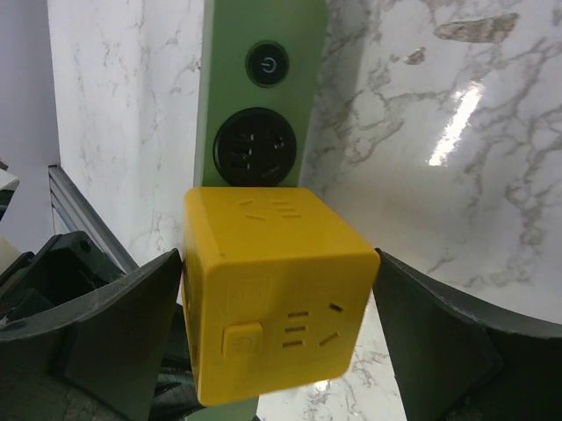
- What forward distance along the gripper's pointing direction separates the fingertips from the green socket strip @ (262, 44) in millimetres? No need to be exact.
= 50
- Hey, is the hand aimed at the green socket strip @ (262, 44) to within about 32 millimeters? (Y/N)
= N
- from the fingertips, is the small switch @ (242, 338) under 68 millimeters away
(Y/N)
= Y
- Robot, how far are your fingertips from the yellow plug in millimetres? No need to be exact.
= 46
